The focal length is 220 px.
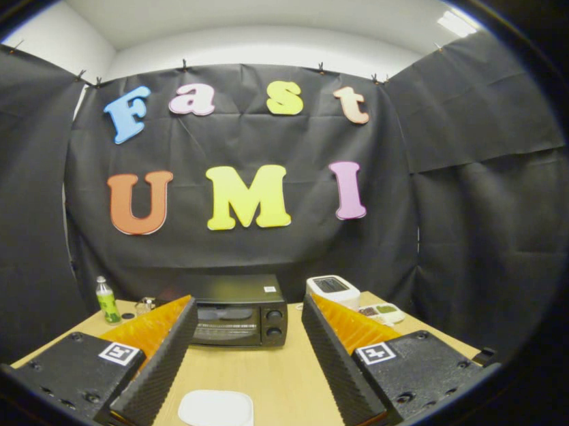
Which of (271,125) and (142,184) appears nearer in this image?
(142,184)

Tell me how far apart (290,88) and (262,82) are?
0.550 ft

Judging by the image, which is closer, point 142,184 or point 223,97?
point 142,184

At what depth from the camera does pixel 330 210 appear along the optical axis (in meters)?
0.981

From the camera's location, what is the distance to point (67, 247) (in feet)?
2.121

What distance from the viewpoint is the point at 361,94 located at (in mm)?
1184

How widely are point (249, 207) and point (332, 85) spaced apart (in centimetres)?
103.6

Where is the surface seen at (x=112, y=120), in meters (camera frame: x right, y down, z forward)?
(-0.886, -0.588, 0.824)

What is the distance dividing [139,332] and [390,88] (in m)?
1.720

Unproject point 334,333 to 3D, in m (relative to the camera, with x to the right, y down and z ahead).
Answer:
(0.027, 0.067, 0.092)

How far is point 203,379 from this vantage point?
0.341 m

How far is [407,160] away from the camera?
3.699 feet

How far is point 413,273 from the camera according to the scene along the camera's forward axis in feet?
3.430

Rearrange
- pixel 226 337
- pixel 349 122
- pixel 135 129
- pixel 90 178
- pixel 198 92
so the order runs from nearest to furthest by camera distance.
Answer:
pixel 226 337 → pixel 90 178 → pixel 135 129 → pixel 198 92 → pixel 349 122

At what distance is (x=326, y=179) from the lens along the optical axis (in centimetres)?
101.7

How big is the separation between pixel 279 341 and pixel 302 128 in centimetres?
104.6

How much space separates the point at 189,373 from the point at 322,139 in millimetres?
1181

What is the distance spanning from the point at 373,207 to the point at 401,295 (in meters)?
0.581

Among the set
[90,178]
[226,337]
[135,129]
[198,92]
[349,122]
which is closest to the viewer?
[226,337]

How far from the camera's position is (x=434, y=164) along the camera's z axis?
0.955m

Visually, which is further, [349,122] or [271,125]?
[349,122]

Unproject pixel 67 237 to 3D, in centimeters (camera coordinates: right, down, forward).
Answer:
(-100.1, 13.1, 66.5)

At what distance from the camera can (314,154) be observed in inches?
41.08
